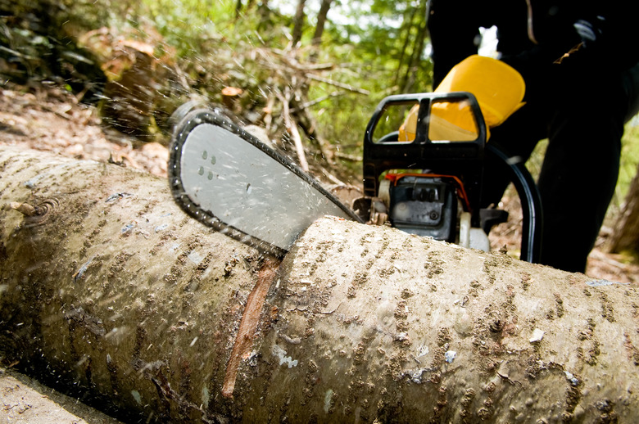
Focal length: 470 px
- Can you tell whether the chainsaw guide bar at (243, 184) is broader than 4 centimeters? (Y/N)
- Y
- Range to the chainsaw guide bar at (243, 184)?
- approximately 0.410 meters
